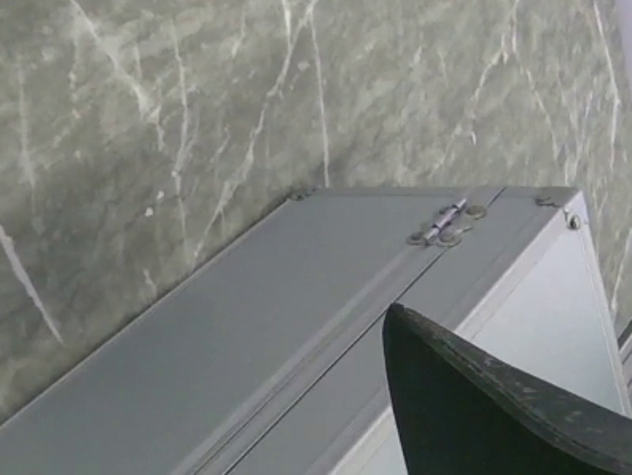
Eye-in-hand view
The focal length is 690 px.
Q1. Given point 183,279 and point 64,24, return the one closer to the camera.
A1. point 64,24

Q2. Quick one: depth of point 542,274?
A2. 0.270 meters

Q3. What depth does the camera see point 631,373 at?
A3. 0.746 meters

